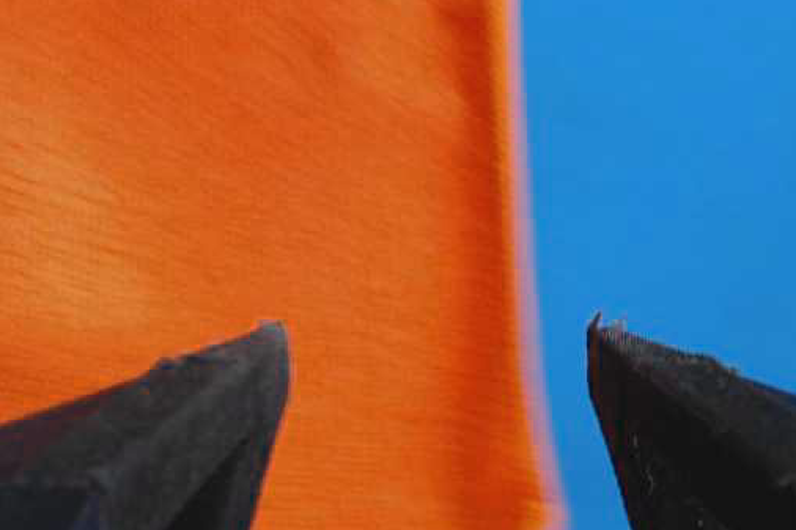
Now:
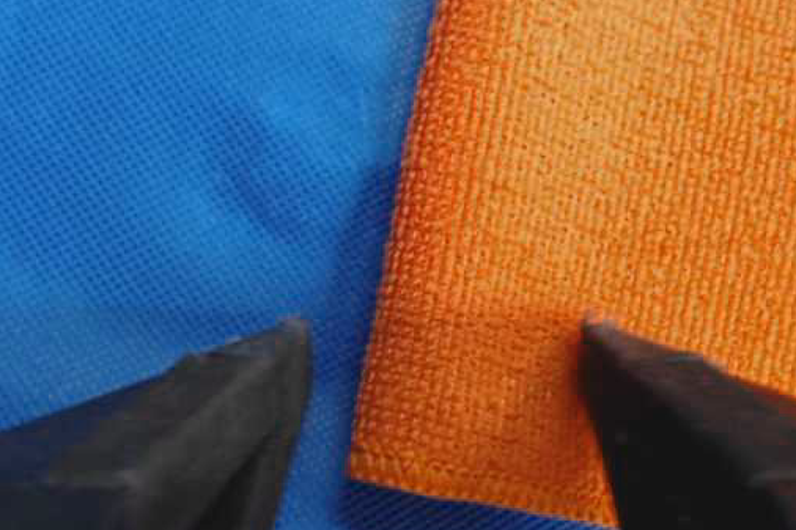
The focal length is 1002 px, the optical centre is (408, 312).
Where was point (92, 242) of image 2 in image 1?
out of view
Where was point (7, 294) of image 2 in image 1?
out of view
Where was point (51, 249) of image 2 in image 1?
out of view
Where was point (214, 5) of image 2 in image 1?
out of view
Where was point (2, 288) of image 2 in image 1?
out of view
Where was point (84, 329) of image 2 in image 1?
out of view
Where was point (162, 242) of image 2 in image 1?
out of view
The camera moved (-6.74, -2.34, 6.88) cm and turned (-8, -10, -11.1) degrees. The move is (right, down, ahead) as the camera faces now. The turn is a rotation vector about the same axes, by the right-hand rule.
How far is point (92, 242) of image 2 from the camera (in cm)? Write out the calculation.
Match in image 1: out of view, so can't triangulate
Estimated depth ~ 15.5 cm
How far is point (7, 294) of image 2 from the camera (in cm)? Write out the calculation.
Match in image 1: out of view, so can't triangulate
Estimated depth ~ 15.2 cm
